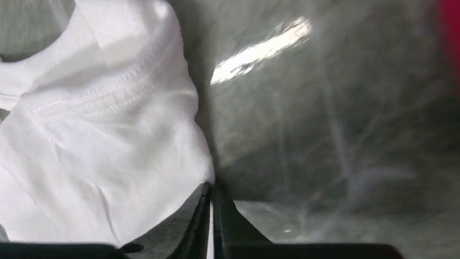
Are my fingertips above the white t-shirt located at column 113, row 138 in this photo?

no

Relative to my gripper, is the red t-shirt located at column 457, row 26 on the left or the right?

right

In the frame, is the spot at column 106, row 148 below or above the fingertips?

above

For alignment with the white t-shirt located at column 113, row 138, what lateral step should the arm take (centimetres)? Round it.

left: 4 cm

